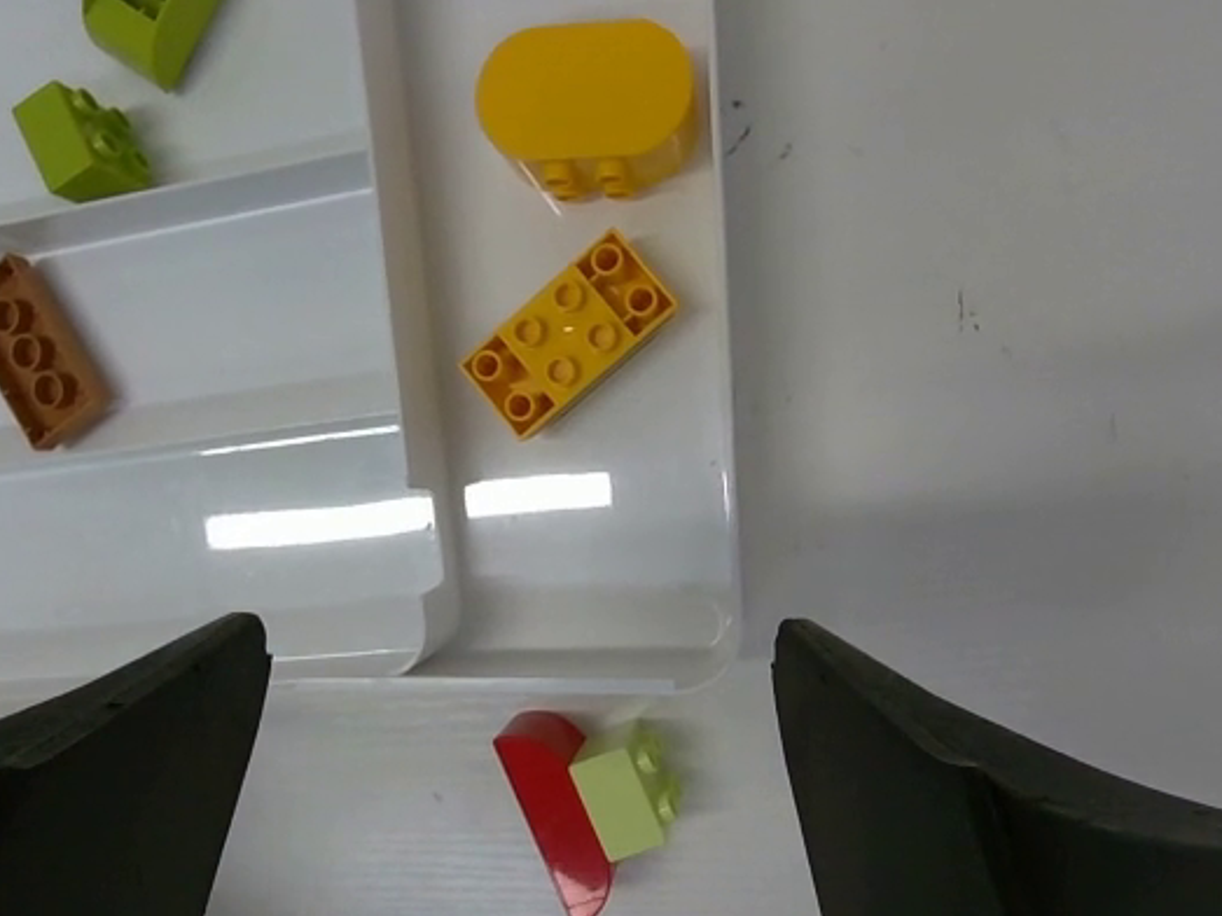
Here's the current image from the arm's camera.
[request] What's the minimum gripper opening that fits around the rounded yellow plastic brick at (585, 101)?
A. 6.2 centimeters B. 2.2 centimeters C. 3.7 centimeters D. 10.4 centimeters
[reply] A
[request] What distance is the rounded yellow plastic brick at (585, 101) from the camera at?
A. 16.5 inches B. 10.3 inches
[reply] B
